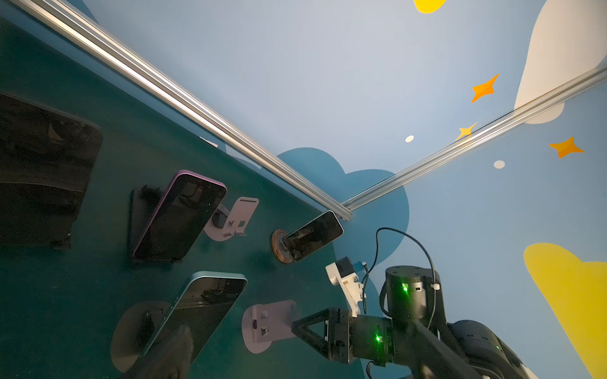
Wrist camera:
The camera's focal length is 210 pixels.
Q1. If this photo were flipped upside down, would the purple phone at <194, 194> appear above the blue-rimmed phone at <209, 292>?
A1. no

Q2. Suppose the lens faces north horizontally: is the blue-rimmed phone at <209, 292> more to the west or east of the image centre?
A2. west

